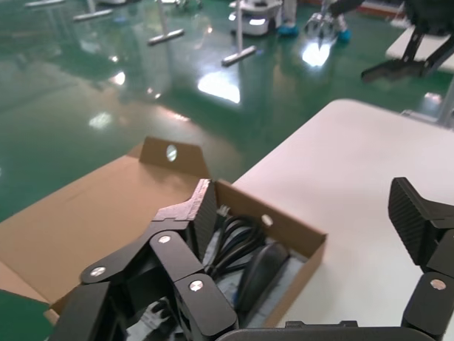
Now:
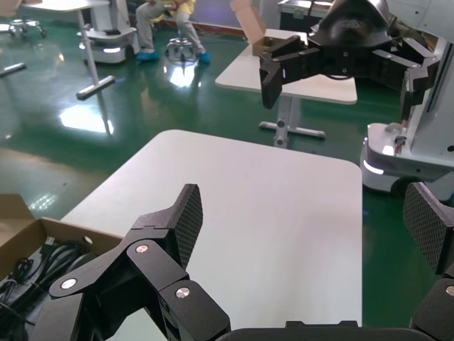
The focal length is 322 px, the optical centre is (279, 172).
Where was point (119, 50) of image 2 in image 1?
[264, 23]
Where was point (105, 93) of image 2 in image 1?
[245, 63]
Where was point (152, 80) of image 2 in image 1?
[287, 55]
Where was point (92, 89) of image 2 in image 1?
[235, 57]
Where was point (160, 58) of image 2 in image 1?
[299, 34]
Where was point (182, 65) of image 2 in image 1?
[319, 42]
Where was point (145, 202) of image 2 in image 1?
[320, 182]
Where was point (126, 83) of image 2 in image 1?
[263, 55]
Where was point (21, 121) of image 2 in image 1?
[172, 82]
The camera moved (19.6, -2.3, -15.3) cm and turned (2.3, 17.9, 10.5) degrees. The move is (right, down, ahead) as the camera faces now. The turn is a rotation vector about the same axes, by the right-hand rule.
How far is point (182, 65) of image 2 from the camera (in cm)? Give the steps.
Match in image 1: (319, 42)
Lens distortion: small
Corrected for the turn = (319, 42) rotated by (-2.3, -17.9, -10.5) degrees = (195, 58)
Disparity in x = 195 - 182 = 13 px
Pixels from centre = 195 - 279 = -84 px
Depth = (focal length * move right - pixels from centre * move ahead) / disparity = (322 * 19.6 - (-84) * (-15.3)) / 13 = (6311.2 - 1285.2) / 13 = 5026 / 13 = 386.6 cm
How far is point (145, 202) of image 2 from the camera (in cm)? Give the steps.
Match in image 1: (320, 182)
Lens distortion: small
Corrected for the turn = (320, 182) rotated by (-2.3, -17.9, -10.5) degrees = (221, 197)
Disparity in x = 221 - 145 = 76 px
Pixels from centre = 221 - 279 = -58 px
Depth = (focal length * move right - pixels from centre * move ahead) / disparity = (322 * 19.6 - (-58) * (-15.3)) / 76 = (6311.2 - 887.4) / 76 = 5423.8 / 76 = 71.4 cm
